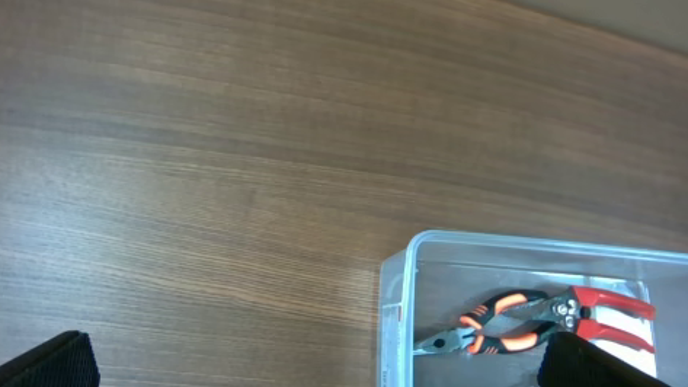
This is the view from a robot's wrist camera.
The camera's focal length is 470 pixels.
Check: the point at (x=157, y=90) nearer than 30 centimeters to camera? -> No
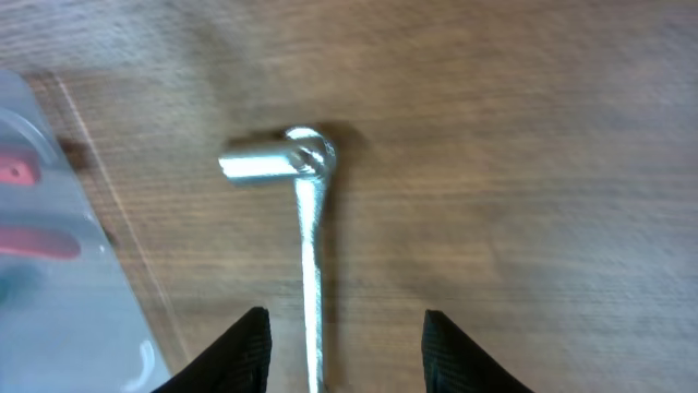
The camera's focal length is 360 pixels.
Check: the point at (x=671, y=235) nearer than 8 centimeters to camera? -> No
